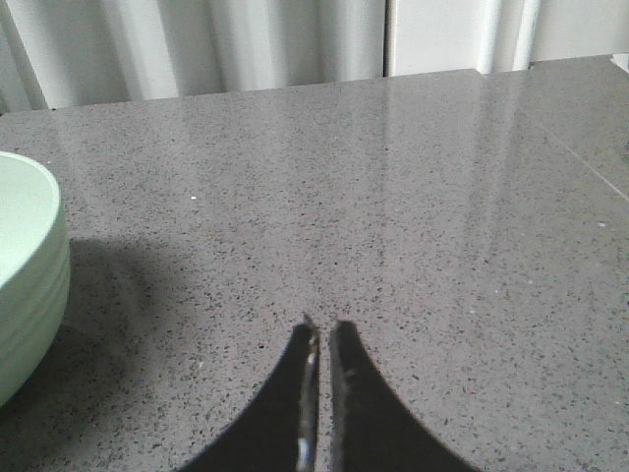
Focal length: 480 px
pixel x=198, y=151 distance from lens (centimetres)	49.4
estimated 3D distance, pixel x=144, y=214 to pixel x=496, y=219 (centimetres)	28.5
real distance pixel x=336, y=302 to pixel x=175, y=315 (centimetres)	10.3
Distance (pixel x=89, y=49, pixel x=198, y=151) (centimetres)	24.0
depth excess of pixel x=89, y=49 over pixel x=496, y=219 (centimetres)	23.0
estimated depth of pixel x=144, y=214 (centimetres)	40.4
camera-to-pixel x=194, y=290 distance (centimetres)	32.6
